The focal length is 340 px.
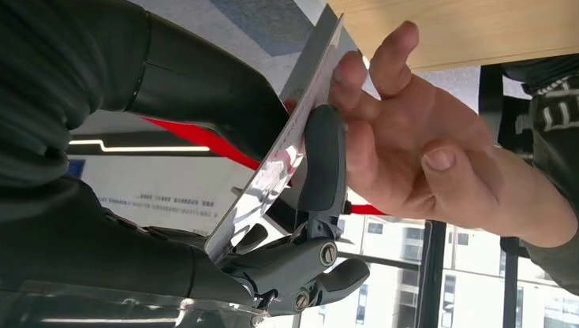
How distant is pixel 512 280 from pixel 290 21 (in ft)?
8.754

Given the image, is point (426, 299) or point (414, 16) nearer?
point (414, 16)

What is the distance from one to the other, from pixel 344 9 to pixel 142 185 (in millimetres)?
4101

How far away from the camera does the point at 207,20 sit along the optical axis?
1845 millimetres

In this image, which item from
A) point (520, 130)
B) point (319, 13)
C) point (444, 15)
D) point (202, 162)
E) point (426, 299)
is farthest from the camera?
point (202, 162)

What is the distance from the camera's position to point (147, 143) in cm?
432.4

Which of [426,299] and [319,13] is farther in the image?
[426,299]

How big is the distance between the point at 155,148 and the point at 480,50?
4.204 meters

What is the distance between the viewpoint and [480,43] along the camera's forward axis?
1.519ft

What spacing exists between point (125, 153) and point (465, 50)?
4.693 meters

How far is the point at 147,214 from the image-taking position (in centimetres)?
389.5

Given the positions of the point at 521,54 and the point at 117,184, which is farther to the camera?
the point at 117,184

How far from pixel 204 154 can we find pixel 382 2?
11.287ft

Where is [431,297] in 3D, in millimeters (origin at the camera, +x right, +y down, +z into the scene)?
(1209, 1136, 2783)

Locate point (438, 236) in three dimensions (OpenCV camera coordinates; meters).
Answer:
(1.303, 0.629, 2.877)

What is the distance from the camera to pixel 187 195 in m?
3.642

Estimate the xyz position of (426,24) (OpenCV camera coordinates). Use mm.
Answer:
(182, -185, 448)

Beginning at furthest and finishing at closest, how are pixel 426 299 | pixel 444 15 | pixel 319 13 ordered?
pixel 426 299 → pixel 319 13 → pixel 444 15

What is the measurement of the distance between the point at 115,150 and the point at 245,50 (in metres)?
3.365

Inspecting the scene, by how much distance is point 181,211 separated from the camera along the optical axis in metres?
3.612

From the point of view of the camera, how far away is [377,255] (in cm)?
345.1

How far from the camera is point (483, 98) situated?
2.696ft

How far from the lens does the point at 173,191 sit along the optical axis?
3.772 metres
